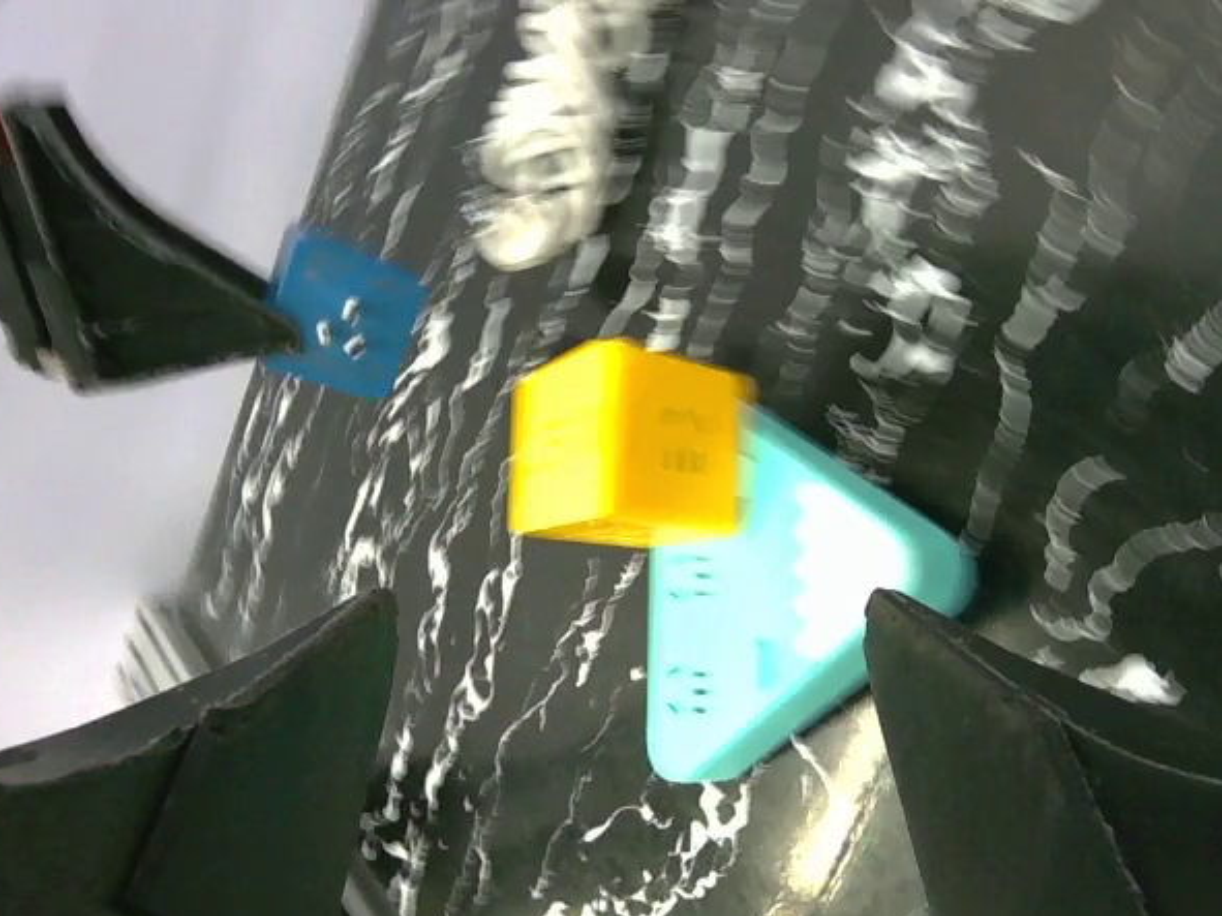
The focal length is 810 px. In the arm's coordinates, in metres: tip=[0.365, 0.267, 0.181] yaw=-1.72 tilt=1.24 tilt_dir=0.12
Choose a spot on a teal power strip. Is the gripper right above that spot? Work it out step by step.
Teal power strip: at (757, 611)
Going straight down, the gripper lands at: (942, 664)
Error right in the picture ≈ -0.046 m
Error up in the picture ≈ 0.018 m
Picture right, in the arm's axes = (cos(yaw), sin(yaw)) = (cos(-1.72), sin(-1.72)) = (-0.149, -0.989)
Picture up, in the arm's axes = (-sin(yaw), cos(yaw)) = (0.989, -0.149)
Move = error right × picture right + error up × picture up = -0.046 × (-0.149, -0.989) + 0.018 × (0.989, -0.149) = (0.025, 0.043) m
New position = tip + move = (0.365, 0.267) + (0.025, 0.043) = (0.390, 0.310) m
Distance to move = √(0.025² + 0.043²) = 0.050 m
Lined up (within 0.02 m)? 0.050 ≥ 0.02, so no
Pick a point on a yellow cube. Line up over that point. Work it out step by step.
Yellow cube: at (623, 429)
Going straight down, the gripper lands at: (942, 664)
Error right in the picture ≈ -0.059 m
Error up in the picture ≈ 0.071 m
Picture right, in the arm's axes = (cos(yaw), sin(yaw)) = (cos(-1.72), sin(-1.72)) = (-0.149, -0.989)
Picture up, in the arm's axes = (-sin(yaw), cos(yaw)) = (0.989, -0.149)
Move = error right × picture right + error up × picture up = -0.059 × (-0.149, -0.989) + 0.071 × (0.989, -0.149) = (0.079, 0.048) m
New position = tip + move = (0.365, 0.267) + (0.079, 0.048) = (0.444, 0.315) m
Distance to move = √(0.079² + 0.048²) = 0.092 m
Lined up before moving (within 0.02 m)? 0.092 ≥ 0.02, so no
